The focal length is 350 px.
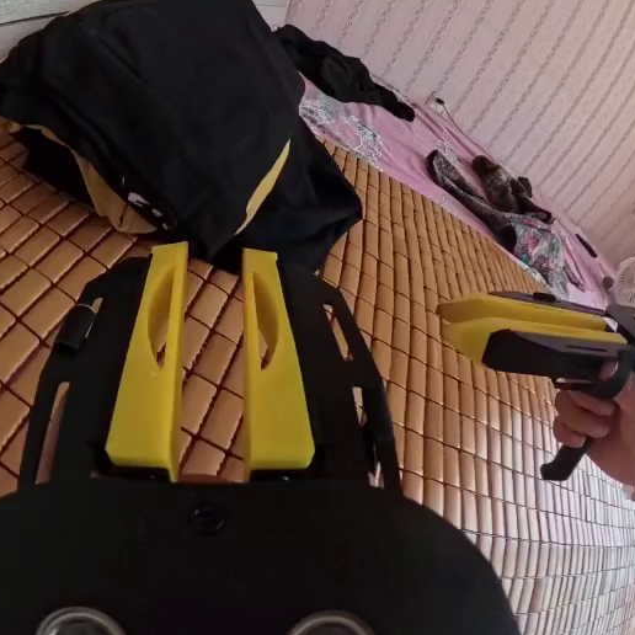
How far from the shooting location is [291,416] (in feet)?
0.247

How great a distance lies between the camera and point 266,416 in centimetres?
7.4

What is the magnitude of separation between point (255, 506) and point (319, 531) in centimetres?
1.1

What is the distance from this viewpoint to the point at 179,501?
5.2 centimetres

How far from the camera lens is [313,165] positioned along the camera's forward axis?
42.4 centimetres

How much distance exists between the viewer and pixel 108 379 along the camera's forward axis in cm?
6.9

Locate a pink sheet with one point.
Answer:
[414, 129]

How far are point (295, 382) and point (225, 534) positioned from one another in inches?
1.51

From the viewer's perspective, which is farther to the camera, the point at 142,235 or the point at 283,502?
the point at 142,235

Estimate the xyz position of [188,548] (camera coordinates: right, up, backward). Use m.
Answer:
(-0.017, -0.037, -0.046)

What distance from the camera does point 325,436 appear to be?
74 millimetres

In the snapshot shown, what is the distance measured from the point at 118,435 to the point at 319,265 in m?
0.347

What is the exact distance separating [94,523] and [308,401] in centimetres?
5.0

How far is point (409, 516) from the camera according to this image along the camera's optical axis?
0.059 metres

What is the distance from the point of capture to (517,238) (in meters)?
0.753

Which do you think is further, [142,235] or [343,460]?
[142,235]

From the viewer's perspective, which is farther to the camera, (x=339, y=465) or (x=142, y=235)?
(x=142, y=235)

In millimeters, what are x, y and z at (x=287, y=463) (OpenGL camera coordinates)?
(-5, -30, -69)
